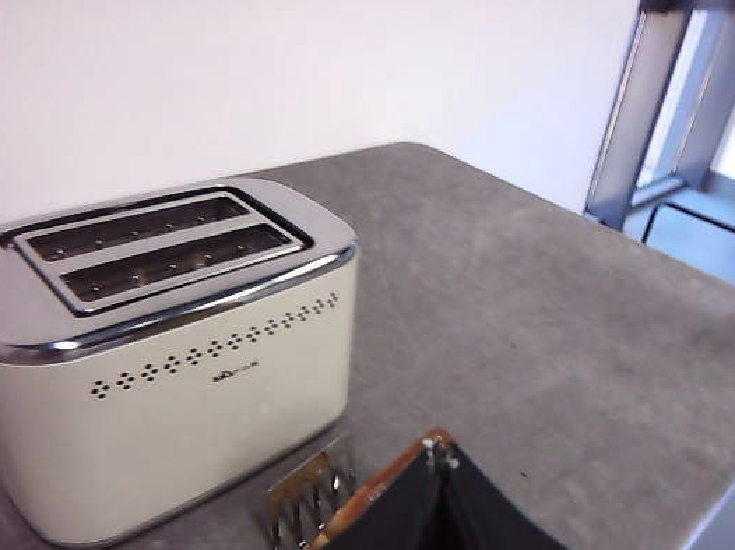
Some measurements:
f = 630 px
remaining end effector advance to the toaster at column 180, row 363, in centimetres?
About 23.1cm
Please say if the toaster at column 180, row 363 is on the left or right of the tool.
Left
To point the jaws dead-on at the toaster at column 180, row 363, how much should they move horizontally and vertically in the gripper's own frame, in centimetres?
15.3cm left, 7.5cm down
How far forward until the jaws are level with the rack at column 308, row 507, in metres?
About 0.290m
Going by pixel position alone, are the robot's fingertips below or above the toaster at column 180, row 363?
Below
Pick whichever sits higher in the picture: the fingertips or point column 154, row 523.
The fingertips
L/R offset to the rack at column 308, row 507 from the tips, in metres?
0.100m left
